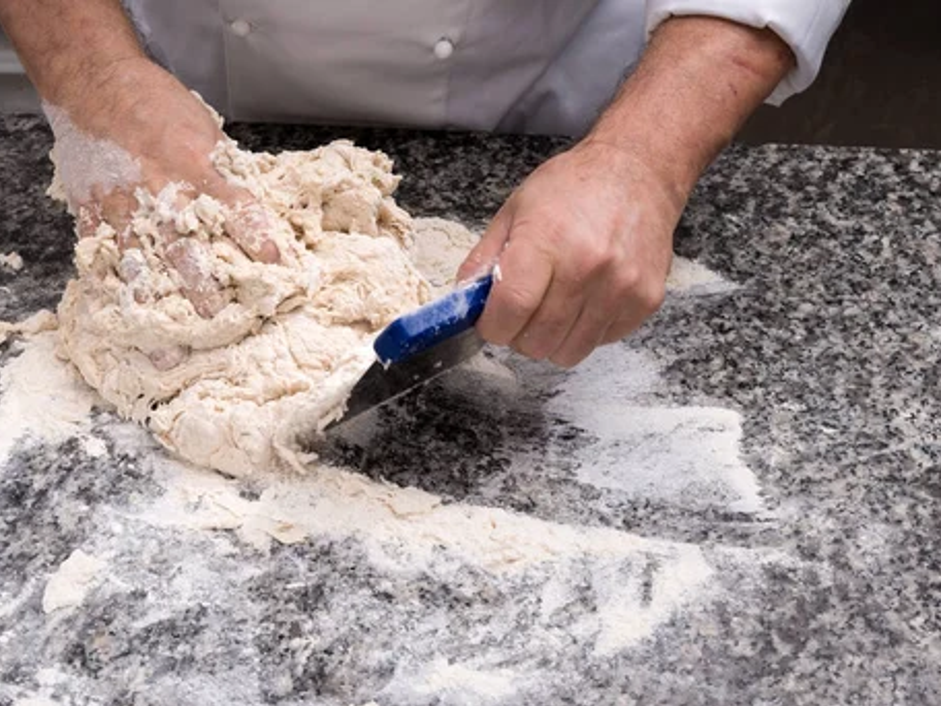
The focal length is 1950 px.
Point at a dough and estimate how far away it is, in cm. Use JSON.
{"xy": [256, 310], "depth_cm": 125.1}
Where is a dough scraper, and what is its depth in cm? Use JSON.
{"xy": [422, 347], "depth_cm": 119.0}
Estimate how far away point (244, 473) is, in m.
1.222
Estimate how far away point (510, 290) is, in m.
1.198
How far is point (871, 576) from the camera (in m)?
1.155
